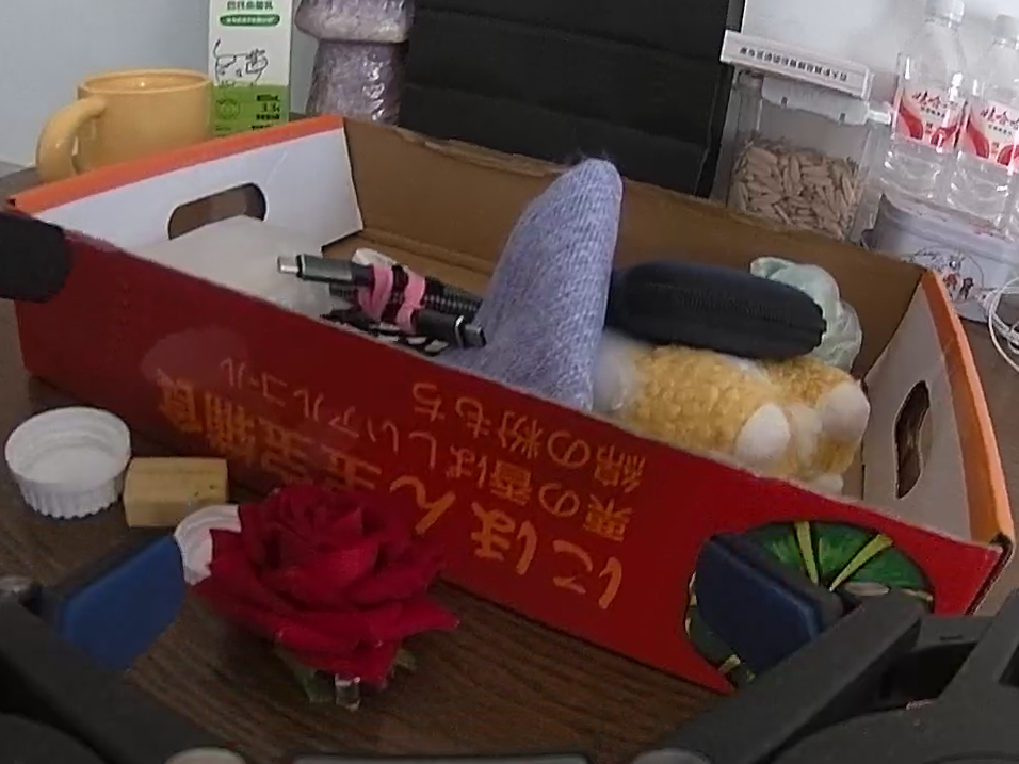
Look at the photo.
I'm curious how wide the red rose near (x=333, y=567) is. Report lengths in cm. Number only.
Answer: 5.3
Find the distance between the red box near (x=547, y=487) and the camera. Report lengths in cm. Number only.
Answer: 18.4
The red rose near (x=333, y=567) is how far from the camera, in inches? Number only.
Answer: 7.0
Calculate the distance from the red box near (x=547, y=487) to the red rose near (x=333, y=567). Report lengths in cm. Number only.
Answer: 5.3
